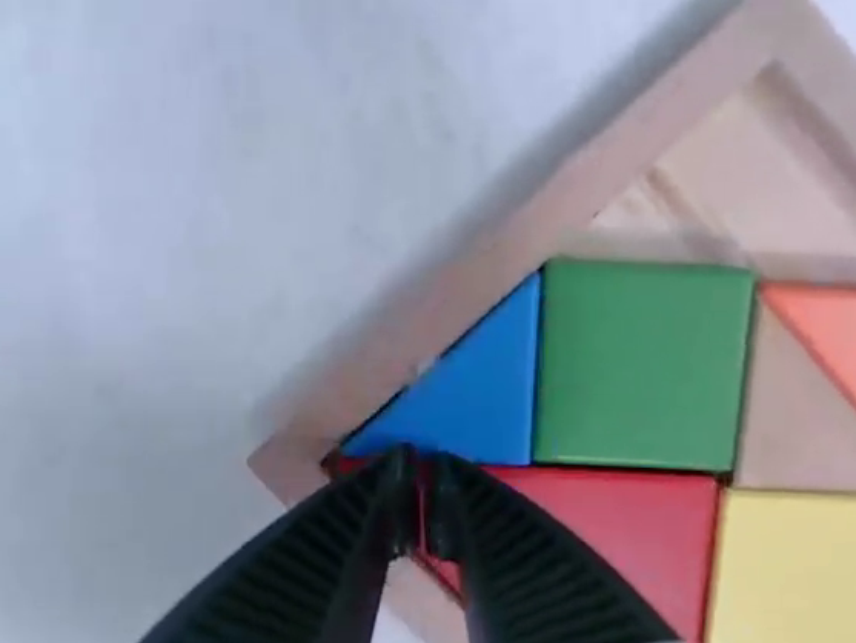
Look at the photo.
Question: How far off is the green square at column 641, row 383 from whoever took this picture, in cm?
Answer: Around 11.6 cm.

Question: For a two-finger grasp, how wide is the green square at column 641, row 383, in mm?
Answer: 33 mm wide.

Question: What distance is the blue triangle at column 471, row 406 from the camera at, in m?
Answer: It's 0.118 m away.

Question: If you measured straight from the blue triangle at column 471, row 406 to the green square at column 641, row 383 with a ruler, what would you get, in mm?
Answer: They're about 29 mm apart.

